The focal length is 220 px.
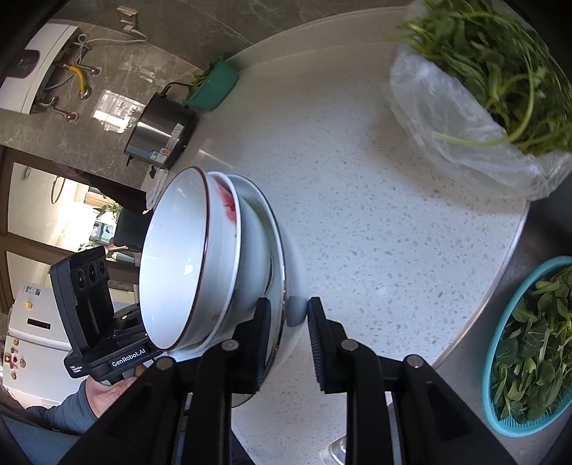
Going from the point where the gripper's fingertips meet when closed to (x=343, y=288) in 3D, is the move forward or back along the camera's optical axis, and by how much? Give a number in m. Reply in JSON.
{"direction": "forward", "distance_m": 0.044}

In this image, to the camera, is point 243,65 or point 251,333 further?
point 243,65

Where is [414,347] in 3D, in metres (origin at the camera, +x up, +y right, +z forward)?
(-0.071, 0.090, 0.123)

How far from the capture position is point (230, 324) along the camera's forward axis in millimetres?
106

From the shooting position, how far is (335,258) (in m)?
0.185

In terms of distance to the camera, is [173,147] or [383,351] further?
[173,147]

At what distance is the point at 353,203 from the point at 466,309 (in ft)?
0.420

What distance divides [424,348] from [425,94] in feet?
0.550

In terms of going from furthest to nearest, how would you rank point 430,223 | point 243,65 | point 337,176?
point 243,65 → point 337,176 → point 430,223

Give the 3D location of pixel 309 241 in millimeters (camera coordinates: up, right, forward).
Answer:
(6, 22, 206)

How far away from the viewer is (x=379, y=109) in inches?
7.13

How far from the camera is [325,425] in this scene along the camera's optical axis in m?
0.146

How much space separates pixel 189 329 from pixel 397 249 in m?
0.148

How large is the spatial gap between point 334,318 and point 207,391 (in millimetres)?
134

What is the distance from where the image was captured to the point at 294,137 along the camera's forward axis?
0.257 meters

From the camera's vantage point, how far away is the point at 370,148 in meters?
0.182

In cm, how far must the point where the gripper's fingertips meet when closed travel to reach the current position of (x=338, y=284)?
6.4

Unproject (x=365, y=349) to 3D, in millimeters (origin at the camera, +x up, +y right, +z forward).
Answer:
(-40, 31, 75)

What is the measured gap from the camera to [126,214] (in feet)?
5.524

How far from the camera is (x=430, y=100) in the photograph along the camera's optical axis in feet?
0.294

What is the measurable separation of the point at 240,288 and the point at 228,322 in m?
0.020

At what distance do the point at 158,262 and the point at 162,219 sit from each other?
34 millimetres

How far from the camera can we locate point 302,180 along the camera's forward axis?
0.754ft

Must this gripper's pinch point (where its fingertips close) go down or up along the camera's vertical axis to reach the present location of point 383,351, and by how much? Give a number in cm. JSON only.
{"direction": "down", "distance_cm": 4.1}

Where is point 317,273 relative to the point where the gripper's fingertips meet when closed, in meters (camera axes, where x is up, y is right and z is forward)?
(0.014, 0.026, 0.064)

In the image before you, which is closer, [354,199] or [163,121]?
[354,199]

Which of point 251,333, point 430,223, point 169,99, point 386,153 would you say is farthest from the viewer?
point 169,99
